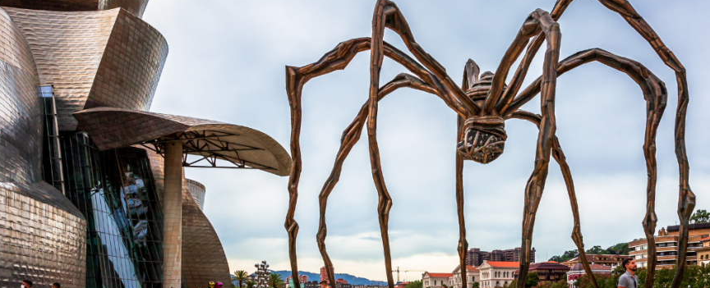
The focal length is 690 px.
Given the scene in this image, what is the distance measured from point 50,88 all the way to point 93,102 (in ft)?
7.43

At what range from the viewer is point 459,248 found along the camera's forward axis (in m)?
9.12

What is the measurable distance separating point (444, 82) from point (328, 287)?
350cm

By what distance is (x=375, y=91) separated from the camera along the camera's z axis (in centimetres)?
650

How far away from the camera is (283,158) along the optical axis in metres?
40.6

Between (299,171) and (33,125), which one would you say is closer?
(299,171)

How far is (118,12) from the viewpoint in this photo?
1516 inches

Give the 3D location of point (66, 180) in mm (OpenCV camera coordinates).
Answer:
(-14825, 1904, 35533)

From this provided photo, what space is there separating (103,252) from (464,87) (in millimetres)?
29488

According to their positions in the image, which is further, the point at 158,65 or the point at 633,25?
the point at 158,65

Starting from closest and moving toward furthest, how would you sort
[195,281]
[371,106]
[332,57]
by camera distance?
[371,106] < [332,57] < [195,281]

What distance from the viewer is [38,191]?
28446 mm

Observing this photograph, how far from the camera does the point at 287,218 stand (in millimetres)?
7539

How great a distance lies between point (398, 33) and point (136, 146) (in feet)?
121

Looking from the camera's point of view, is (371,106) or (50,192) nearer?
(371,106)

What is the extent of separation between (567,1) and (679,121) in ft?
5.64

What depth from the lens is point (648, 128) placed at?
278 inches

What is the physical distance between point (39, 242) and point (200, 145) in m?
17.3

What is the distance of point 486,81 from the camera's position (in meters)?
8.77

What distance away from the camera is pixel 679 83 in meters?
6.87

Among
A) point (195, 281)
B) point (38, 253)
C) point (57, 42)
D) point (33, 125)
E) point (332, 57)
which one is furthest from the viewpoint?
point (195, 281)

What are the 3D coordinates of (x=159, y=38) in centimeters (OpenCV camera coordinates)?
(-1204, -646, 4243)

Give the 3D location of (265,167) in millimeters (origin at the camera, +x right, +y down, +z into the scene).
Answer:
(-5817, 1555, 44991)
